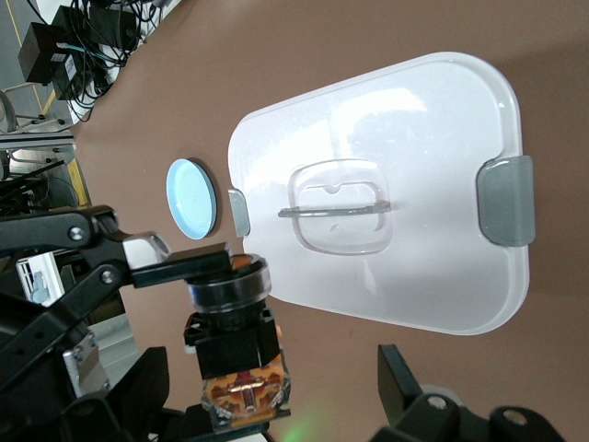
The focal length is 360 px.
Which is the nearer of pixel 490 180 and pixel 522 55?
pixel 490 180

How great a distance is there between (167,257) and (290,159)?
21.0 centimetres

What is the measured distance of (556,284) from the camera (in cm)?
37.4

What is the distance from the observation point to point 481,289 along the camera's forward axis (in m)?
0.287

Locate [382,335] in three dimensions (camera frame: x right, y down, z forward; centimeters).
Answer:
(13.1, 17.3, 54.3)

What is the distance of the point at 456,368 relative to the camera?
469 mm

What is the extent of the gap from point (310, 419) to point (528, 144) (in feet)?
2.058

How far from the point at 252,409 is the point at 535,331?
0.349m

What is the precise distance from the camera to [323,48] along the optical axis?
0.503 m

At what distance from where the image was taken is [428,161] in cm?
29.1

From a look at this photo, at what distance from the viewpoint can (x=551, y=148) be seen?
0.352 meters

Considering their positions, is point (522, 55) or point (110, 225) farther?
point (522, 55)

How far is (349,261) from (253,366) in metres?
0.186

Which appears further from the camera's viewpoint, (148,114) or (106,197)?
(106,197)

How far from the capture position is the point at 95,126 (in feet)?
3.680

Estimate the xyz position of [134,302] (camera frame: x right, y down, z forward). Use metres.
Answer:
(-0.565, 0.279, 1.237)

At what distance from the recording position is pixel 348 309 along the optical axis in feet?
1.274
